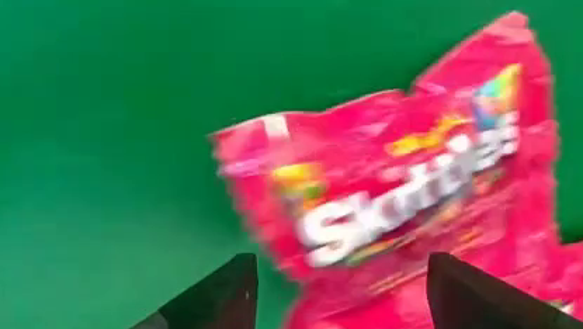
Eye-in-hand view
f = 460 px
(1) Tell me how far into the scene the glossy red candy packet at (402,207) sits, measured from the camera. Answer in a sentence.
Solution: That's 9.9 centimeters.
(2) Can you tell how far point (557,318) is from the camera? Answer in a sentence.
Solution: Its depth is about 6.9 centimeters.
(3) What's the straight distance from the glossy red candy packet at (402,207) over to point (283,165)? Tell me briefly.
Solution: Approximately 2.8 centimeters.
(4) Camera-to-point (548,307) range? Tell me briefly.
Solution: Close to 7.4 centimeters.
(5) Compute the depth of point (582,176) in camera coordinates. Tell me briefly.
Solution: Looks like 13.3 centimeters.
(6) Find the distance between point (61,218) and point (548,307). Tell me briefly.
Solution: Roughly 10.5 centimeters.
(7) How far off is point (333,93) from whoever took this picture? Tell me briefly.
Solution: Around 10.8 centimeters.
